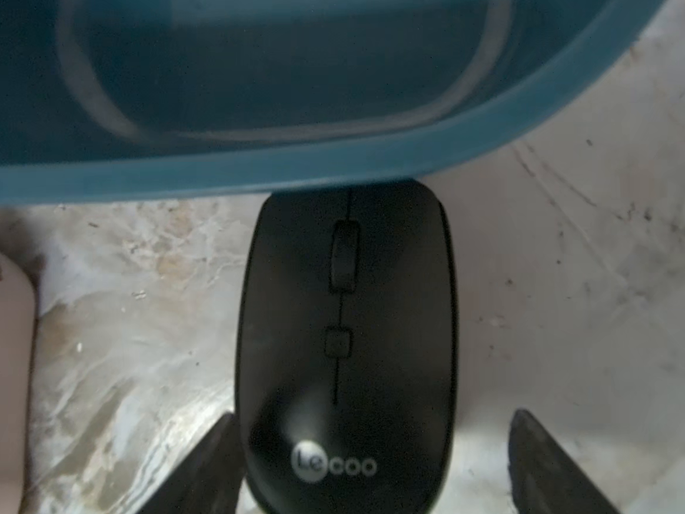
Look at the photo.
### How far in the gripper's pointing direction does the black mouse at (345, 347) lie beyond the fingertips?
0.9 centimetres

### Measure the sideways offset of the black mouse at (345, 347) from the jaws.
left 0.8 centimetres

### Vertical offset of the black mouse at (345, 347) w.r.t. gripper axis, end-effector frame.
up 1.8 centimetres

